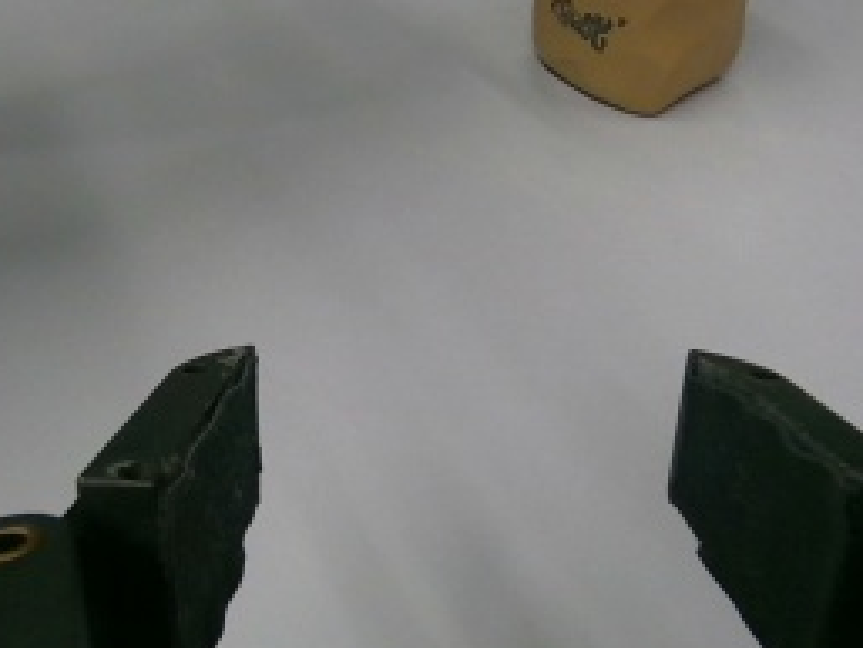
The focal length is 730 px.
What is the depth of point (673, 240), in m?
0.251
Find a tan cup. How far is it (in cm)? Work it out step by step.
Location: (636, 28)
Edges: (535, 26), (740, 26)
Size in the image = 740 − 535 = 205 px
Real size ≈ 7.8 cm
Depth = focal length × real size ÷ size in the image = 730 × 7.8 ÷ 205 = 27.8 cm
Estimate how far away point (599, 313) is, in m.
0.235
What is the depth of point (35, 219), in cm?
29.6
